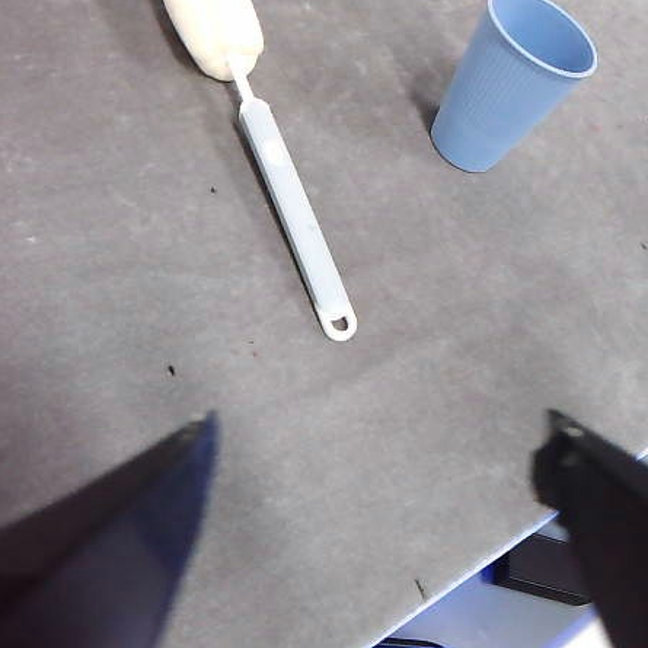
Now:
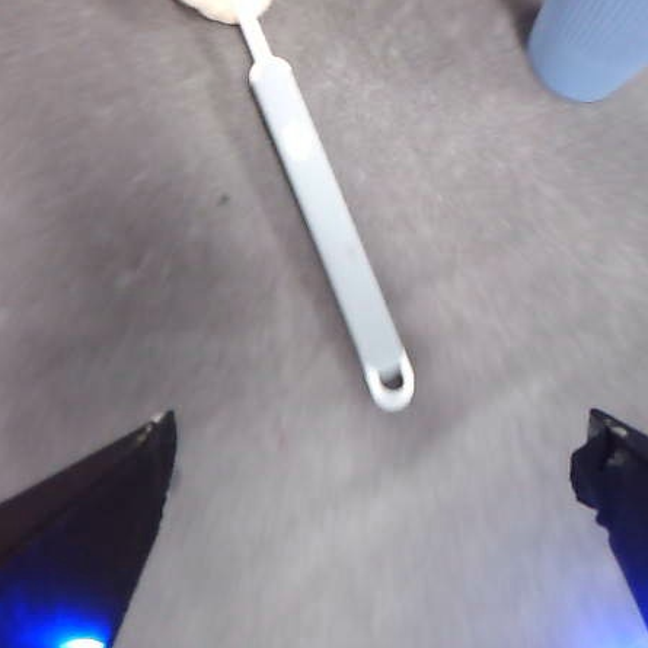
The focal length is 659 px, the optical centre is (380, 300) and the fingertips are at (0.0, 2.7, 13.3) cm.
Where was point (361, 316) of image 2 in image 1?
[317, 276]
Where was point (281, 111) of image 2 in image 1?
[262, 133]
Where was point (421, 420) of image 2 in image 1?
[360, 353]
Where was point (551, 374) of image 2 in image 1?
[453, 337]
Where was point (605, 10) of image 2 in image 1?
[488, 97]
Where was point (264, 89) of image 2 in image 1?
[249, 117]
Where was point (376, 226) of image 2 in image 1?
[326, 225]
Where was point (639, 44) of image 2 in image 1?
[511, 123]
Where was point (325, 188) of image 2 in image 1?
[293, 186]
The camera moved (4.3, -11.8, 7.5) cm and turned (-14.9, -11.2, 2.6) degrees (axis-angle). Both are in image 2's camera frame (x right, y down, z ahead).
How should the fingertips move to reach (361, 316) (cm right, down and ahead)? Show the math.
Same point in image 1: (317, 276)
Lens distortion: small
Corrected for the turn = (317, 276) rotated by (14.9, 11.2, -2.6) degrees = (442, 98)
Shift in y = 98 - 316 = -218 px
Pixels from centre = 98 - 300 = -202 px
Depth = (focal length × move down - pixels from centre × move ahead) / shift = (659 × (-11.8) - (-202) × 7.5) / (-218) = (-7776.2 - (-1515)) / (-218) = -6261.2 / (-218) = 28.7 cm
Right of the camera = (x - centre x) × depth / focal length = (361 - 380) × 28.7 / 659 = -0.8 cm
Down from the camera = (y - centre y) × depth / focal length = (316 - 300) × 28.7 / 659 = 0.7 cm
From the fingertips = (right, down, depth) - fingertips = (-0.8, 0.7, 28.7) - (0.0, 2.7, 13.3) = (-0.8, -2.0, 15.4) cm
Would the fingertips close on that exact spot? no
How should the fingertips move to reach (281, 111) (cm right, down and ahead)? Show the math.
Same point in image 1: (262, 133)
Lens distortion: small
Corrected for the turn = (262, 133) rotated by (14.9, 11.2, -2.6) degrees = (375, -59)
Shift in y = -59 - 111 = -170 px
Pixels from centre = -59 - 300 = -359 px
Depth = (focal length × move down - pixels from centre × move ahead) / shift = (659 × (-11.8) - (-359) × 7.5) / (-170) = (-7776.2 - (-2692.5)) / (-170) = -5083.7 / (-170) = 29.9 cm
Right of the camera = (x - centre x) × depth / focal length = (281 - 380) × 29.9 / 659 = -4.5 cm
Down from the camera = (y - centre y) × depth / focal length = (111 - 300) × 29.9 / 659 = -8.6 cm
From the fingertips = (right, down, depth) - fingertips = (-4.5, -8.6, 29.9) - (0.0, 2.7, 13.3) = (-4.5, -11.3, 16.6) cm
Would the fingertips close on that exact spot? no
